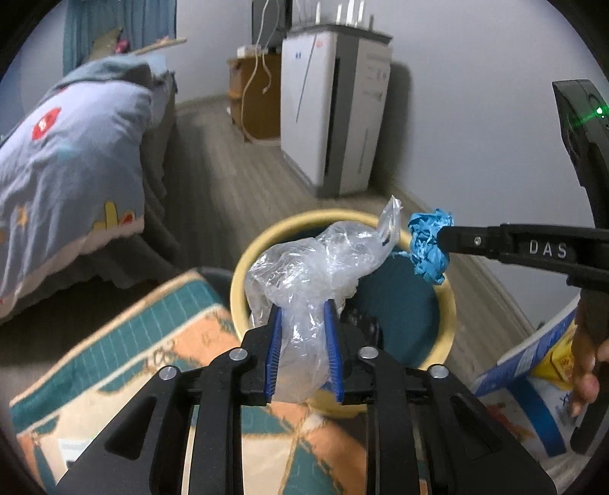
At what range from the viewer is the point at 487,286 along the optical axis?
528 mm

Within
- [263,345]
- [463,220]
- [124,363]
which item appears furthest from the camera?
[463,220]

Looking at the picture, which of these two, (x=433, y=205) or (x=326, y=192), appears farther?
(x=326, y=192)

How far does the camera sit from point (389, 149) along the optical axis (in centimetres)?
77.0

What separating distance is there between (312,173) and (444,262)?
0.69m

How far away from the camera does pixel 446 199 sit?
2.032 ft

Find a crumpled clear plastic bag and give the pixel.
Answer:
(315, 266)

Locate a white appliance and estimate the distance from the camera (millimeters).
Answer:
[335, 114], 601 millimeters

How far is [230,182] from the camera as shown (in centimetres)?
88.5

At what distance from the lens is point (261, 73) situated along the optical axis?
2.955ft

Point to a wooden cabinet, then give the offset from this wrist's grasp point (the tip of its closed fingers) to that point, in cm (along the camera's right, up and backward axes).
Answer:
(255,99), offset (-25.4, 81.6, -87.3)

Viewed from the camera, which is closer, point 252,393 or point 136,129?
point 252,393

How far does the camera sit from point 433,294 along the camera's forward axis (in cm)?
26.6

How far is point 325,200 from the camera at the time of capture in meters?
0.82

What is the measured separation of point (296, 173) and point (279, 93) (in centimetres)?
51.7

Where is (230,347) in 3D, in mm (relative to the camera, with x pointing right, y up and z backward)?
(-78, -100, -222)

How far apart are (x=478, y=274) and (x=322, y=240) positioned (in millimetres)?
657

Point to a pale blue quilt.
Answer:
[68,160]

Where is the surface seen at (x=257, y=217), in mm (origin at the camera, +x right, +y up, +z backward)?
(-150, 109, -737)

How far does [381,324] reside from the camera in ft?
1.31

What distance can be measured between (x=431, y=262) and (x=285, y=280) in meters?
0.11
